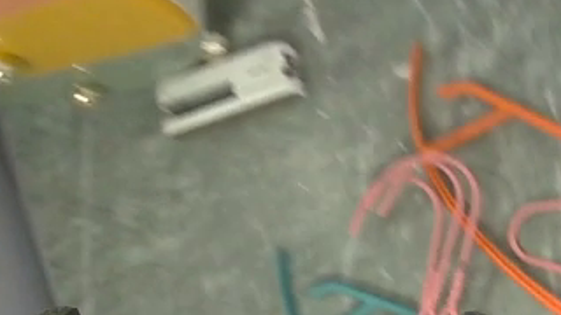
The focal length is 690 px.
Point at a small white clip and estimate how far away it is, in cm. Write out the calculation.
Position in the image: (251, 79)
Edge pixels: (162, 108), (294, 65)
Span in the image = √((294 − 162)² + (108 − 65)²) = 139 px
Physical span ≈ 10.0 cm
Depth = focal length × physical span / span in the image = 690 × 10.0 / 139 = 49.6 cm
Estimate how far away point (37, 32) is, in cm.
37.6
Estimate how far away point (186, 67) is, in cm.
47.1
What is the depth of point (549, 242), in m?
0.415
